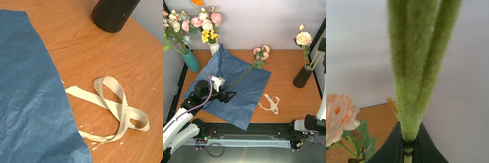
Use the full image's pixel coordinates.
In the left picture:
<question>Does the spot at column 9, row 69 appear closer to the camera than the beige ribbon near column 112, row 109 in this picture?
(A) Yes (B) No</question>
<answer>(A) Yes</answer>
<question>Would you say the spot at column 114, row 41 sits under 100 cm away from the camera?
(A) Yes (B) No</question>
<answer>(A) Yes</answer>
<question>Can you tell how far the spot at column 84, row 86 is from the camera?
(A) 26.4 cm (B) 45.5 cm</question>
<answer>(B) 45.5 cm</answer>
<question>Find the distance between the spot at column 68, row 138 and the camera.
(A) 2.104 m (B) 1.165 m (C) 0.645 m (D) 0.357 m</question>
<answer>(D) 0.357 m</answer>
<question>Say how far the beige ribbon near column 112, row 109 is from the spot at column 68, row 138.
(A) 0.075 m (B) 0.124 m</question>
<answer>(B) 0.124 m</answer>
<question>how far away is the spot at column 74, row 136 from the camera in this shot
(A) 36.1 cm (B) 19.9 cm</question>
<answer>(A) 36.1 cm</answer>
